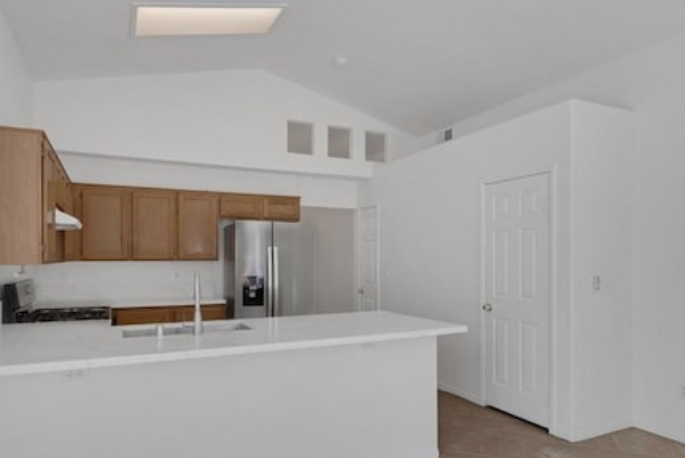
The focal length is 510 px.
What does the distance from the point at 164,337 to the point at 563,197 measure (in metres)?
2.86

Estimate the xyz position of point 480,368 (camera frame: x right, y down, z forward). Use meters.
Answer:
(1.23, 1.24, 4.51)

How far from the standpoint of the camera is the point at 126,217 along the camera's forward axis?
536cm

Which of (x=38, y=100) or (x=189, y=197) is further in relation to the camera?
(x=189, y=197)

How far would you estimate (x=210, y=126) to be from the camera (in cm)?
540

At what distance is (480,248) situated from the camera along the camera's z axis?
4503 mm

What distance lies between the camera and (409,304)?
5484mm

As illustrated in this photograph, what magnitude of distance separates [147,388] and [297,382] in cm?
81

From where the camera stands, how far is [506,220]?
4271 millimetres

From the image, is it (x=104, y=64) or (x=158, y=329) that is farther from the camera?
(x=104, y=64)

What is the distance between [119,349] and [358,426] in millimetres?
1461

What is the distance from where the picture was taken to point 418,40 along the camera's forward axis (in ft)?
14.5

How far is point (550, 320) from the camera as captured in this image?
3.76m

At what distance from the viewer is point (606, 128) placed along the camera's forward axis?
385cm

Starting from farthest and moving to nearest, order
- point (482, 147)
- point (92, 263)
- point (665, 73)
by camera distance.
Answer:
1. point (92, 263)
2. point (482, 147)
3. point (665, 73)

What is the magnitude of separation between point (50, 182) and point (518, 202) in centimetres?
330

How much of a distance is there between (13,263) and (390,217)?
394cm

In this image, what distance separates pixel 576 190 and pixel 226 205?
3.66 m

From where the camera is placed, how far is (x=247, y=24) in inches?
168

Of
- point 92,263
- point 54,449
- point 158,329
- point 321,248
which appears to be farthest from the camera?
point 321,248

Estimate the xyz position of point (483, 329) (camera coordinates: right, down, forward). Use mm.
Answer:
(1246, 889, 4469)

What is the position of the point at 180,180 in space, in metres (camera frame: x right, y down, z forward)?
(-1.77, -0.53, 5.70)

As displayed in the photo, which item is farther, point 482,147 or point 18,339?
point 482,147
